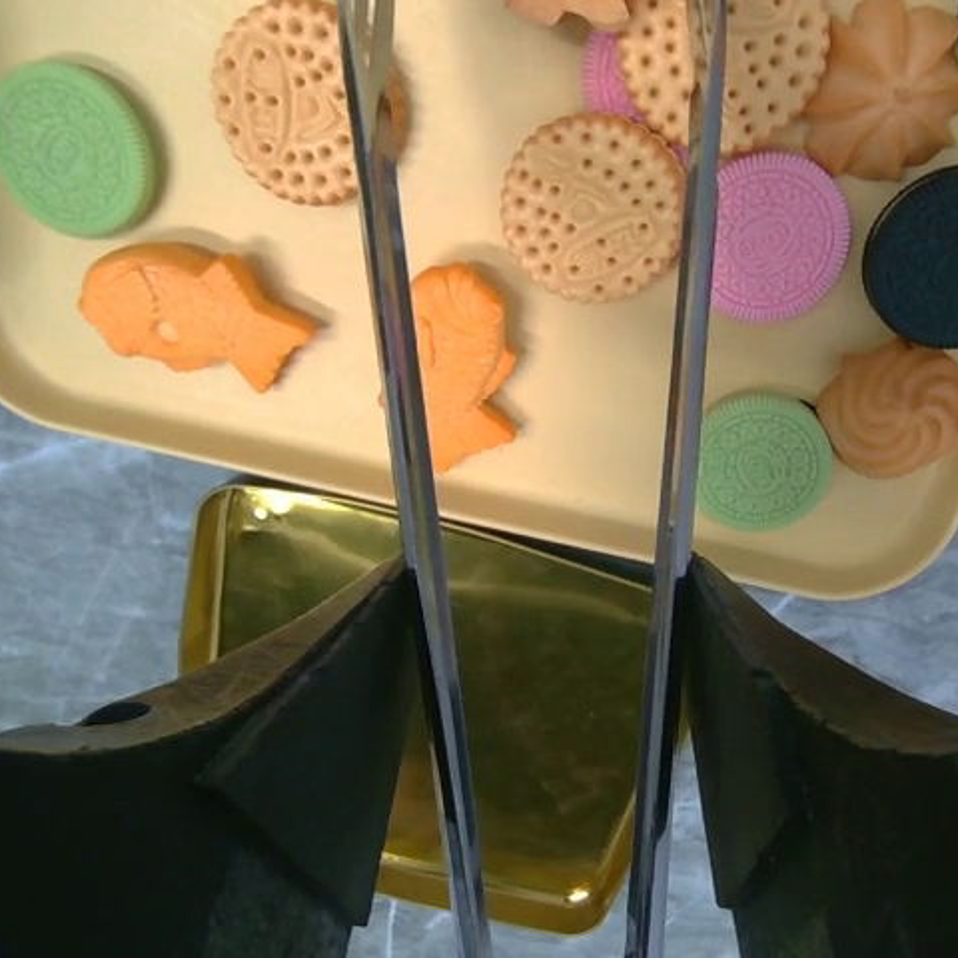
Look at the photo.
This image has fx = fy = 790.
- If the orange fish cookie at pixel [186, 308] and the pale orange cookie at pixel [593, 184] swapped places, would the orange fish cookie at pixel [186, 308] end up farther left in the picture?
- no
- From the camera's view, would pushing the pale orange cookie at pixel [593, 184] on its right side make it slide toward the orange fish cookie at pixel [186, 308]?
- yes
